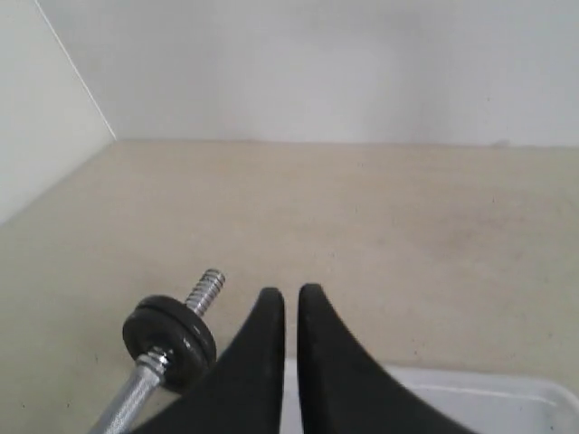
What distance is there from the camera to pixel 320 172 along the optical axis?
2.236ft

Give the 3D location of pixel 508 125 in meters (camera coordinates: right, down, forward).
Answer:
(0.284, -0.094, 0.579)

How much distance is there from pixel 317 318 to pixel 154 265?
548mm

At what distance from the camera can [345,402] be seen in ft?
0.220

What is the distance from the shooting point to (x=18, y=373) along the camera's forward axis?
0.520m

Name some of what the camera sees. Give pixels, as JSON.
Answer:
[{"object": "black plate", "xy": [170, 337]}]

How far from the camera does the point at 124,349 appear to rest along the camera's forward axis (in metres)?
0.501

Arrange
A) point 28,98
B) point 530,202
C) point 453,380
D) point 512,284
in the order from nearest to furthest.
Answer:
point 453,380
point 512,284
point 530,202
point 28,98

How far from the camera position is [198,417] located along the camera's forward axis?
64 mm

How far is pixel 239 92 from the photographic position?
742 mm

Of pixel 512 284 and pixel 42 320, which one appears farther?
pixel 42 320

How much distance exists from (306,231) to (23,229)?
556 mm

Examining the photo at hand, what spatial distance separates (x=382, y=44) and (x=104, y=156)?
66.7 cm

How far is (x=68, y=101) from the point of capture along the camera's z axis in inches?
34.53

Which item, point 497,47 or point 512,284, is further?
point 497,47

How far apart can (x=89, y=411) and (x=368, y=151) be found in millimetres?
494

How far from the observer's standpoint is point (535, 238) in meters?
0.464

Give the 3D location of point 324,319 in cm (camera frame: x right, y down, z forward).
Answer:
(0.8, 2.6, 9.6)
